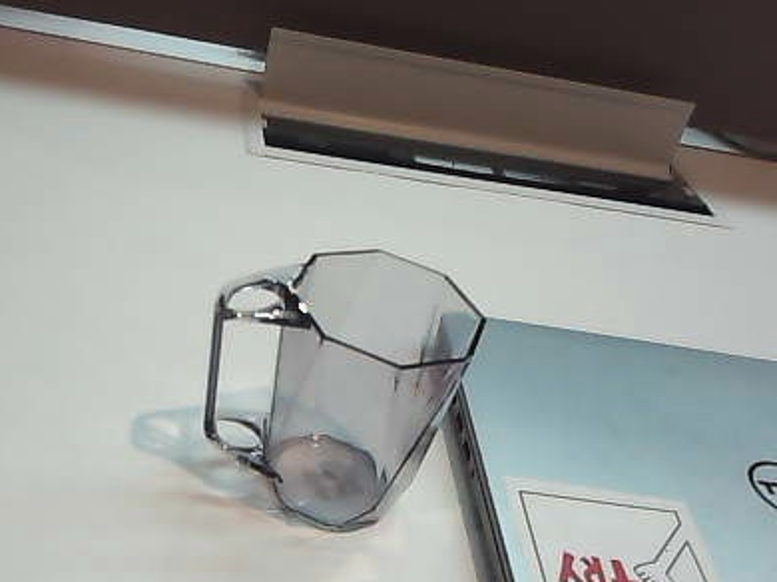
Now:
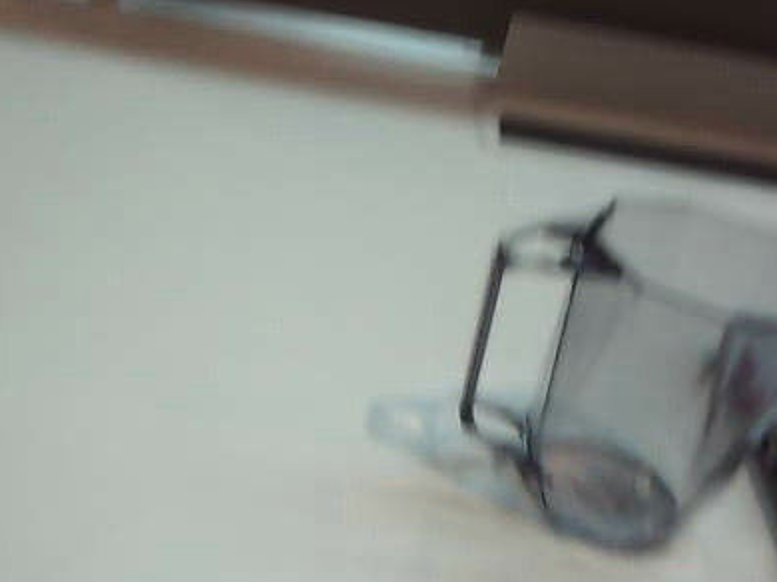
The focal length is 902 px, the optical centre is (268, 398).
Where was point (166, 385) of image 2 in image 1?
out of view
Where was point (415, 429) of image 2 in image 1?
[173, 434]
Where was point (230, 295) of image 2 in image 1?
[9, 320]
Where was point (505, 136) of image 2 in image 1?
[269, 139]
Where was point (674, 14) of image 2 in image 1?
[413, 22]
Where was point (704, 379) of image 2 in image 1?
[378, 398]
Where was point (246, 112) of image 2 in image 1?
[23, 124]
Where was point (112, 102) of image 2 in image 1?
out of view
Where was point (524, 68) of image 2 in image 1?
[286, 72]
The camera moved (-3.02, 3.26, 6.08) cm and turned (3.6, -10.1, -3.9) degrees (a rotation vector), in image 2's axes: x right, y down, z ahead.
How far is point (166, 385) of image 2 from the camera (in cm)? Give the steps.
Same point in image 1: out of view, so can't triangulate
Estimated depth ≈ 37.4 cm
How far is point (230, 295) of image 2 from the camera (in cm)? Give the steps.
Same point in image 1: (9, 320)
Lens distortion: small
Without the rotation = (9, 320) rotated by (-3.6, 10.1, 3.9) degrees = (179, 367)
Parallax in y = 367 − 295 = 72 px
Pixels from centre = 367 − 398 = -31 px
Depth = (focal length × move down − pixels from centre × move ahead) / parallax = (902 × 3.26 − (-31) × 6.08) / 72 = (2940.52 − (-188.48)) / 72 = 3129 / 72 = 43.5 cm
